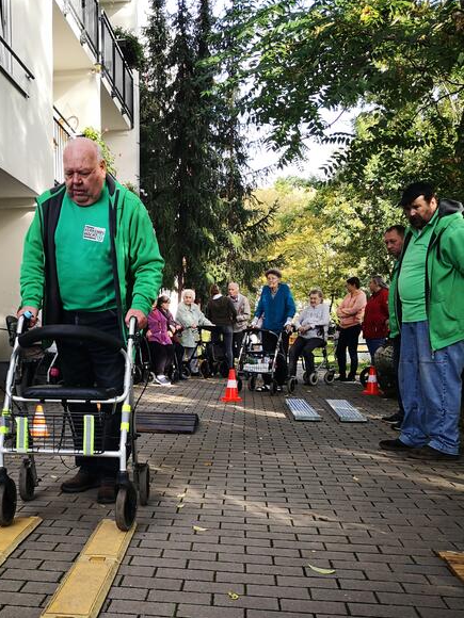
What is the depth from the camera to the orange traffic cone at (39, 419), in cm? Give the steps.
Edge pixels: (37, 404), (45, 438)
Real size parallel to the image plane: about 21.3 cm
Size in the image = sqrt((45 - 37)^2 + (438 - 404)^2) = 35 px
Focal length: about 690 px
Distance from the camera = focal length * real size / size in the image = 690 * 21.3 / 35 = 419.9 cm
